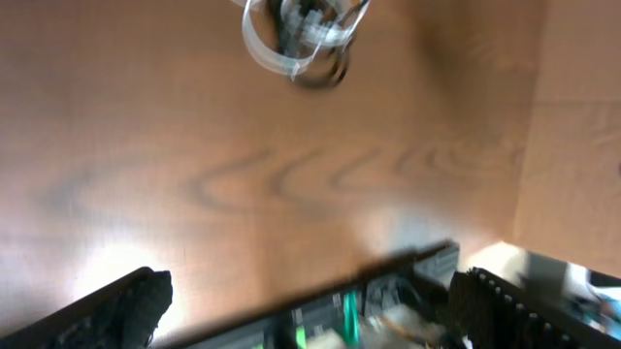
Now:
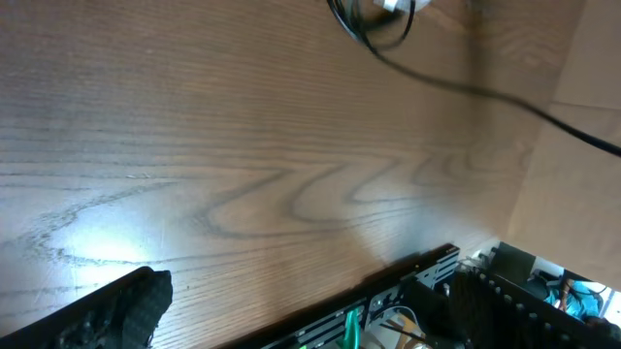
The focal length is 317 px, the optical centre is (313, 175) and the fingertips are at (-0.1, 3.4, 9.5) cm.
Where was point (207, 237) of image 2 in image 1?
[199, 208]
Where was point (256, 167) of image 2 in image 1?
[242, 145]
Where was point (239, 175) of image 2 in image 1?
[226, 152]
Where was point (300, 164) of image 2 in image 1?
[283, 146]
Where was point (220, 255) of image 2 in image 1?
[213, 227]
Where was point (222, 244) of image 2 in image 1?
[214, 216]
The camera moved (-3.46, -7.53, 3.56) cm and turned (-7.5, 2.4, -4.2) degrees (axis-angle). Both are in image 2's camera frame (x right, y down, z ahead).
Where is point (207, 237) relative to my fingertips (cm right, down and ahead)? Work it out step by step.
Same point in image 1: (199, 208)
Lens distortion: small
Without the rotation = (199, 208) rotated by (7.5, -2.4, 4.2) degrees = (184, 158)
Shift in y = 158 − 237 = -79 px
Pixels from centre = 158 − 175 = -17 px
Depth = (focal length × move down − pixels from centre × move ahead) ÷ shift = (317 × (-7.53) − (-17) × 3.56) ÷ (-79) = (-2387.01 − (-60.52)) ÷ (-79) = -2326.49 ÷ (-79) = 29.4 cm
Right of the camera = (x − centre x) × depth ÷ focal length = (207 − 313) × 29.4 ÷ 317 = -9.8 cm
Down from the camera = (y − centre y) × depth ÷ focal length = (237 − 175) × 29.4 ÷ 317 = 5.8 cm
Offset = (right, down, depth) − fingertips = (-9.8, 5.8, 29.4) − (-0.1, 3.4, 9.5) = (-9.7, 2.4, 19.9) cm
If I closed now, would that point be between the fingertips? no
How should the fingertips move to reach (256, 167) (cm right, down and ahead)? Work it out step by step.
Same point in image 1: (242, 145)
Lens distortion: small
Without the rotation = (242, 145) rotated by (7.5, -2.4, 4.2) degrees = (230, 96)
Shift in y = 96 − 167 = -71 px
Pixels from centre = 96 − 175 = -79 px
Depth = (focal length × move down − pixels from centre × move ahead) ÷ shift = (317 × (-7.53) − (-79) × 3.56) ÷ (-71) = (-2387.01 − (-281.24)) ÷ (-71) = -2105.77 ÷ (-71) = 29.7 cm
Right of the camera = (x − centre x) × depth ÷ focal length = (256 − 313) × 29.7 ÷ 317 = -5.3 cm
Down from the camera = (y − centre y) × depth ÷ focal length = (167 − 175) × 29.7 ÷ 317 = -0.7 cm
Offset = (right, down, depth) − fingertips = (-5.3, -0.7, 29.7) − (-0.1, 3.4, 9.5) = (-5.2, -4.1, 20.2) cm
If I closed now, would that point be between the fingertips? no
